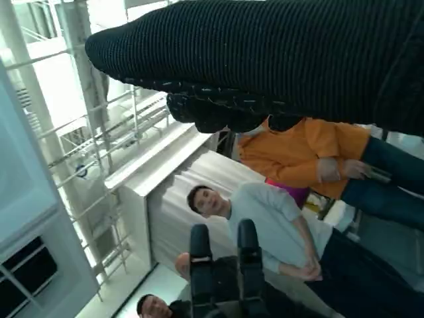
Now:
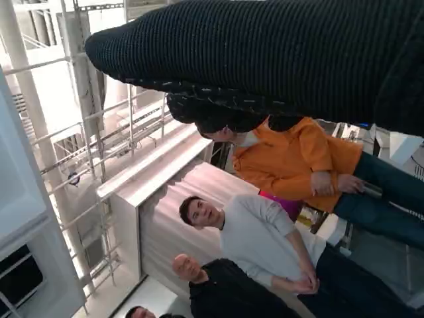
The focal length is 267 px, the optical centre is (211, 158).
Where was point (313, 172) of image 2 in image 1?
[319, 159]
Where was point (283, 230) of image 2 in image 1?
[290, 218]
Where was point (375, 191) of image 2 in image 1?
[383, 176]
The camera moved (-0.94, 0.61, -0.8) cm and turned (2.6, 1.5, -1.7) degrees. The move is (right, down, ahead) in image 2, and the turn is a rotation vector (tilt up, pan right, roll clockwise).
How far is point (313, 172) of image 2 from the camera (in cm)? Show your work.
Match in image 1: (319, 159)
Lens distortion: small
Corrected for the turn = (319, 159) rotated by (-2.6, -1.5, 1.7) degrees = (311, 174)
Disparity in x = 311 - 313 = -2 px, too small to triangulate
Estimated depth ≈ 109.8 cm
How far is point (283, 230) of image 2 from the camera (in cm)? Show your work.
Match in image 1: (290, 218)
Lens distortion: small
Corrected for the turn = (290, 218) rotated by (-2.6, -1.5, 1.7) degrees = (281, 233)
Disparity in y = 233 - 230 = 3 px, too small to triangulate
Estimated depth ≈ 125.9 cm
